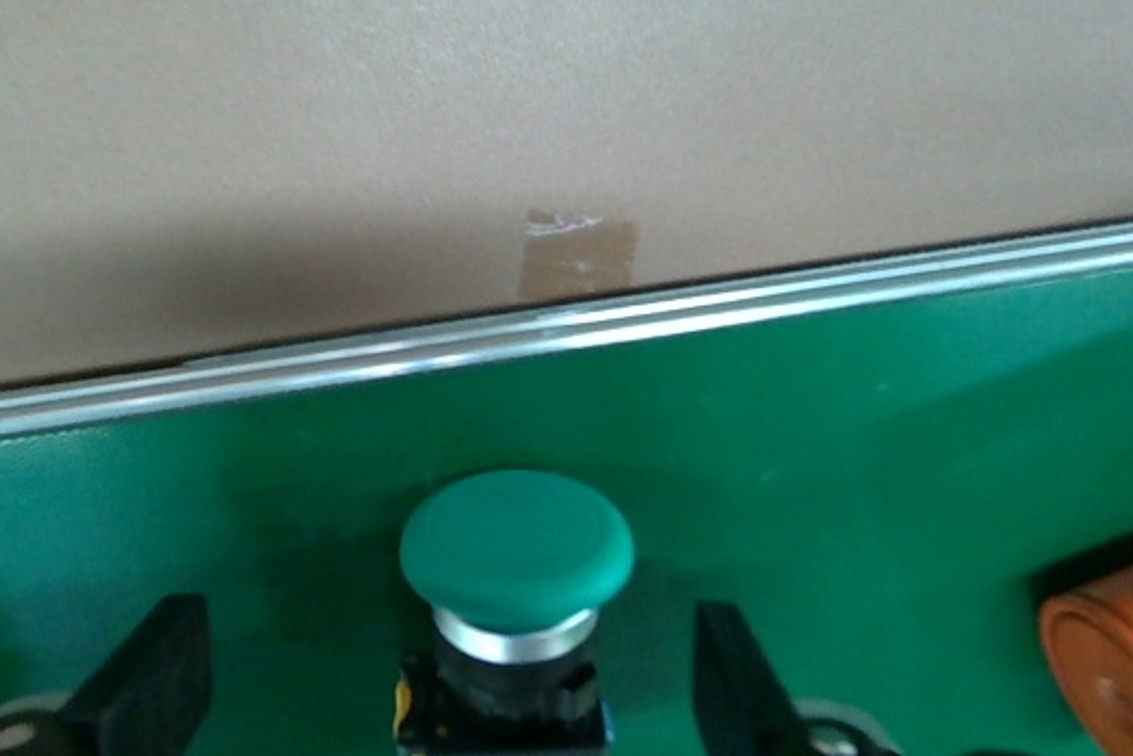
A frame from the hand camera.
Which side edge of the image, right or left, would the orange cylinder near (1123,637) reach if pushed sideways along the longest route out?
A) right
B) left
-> B
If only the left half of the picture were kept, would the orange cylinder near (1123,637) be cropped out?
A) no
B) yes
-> B
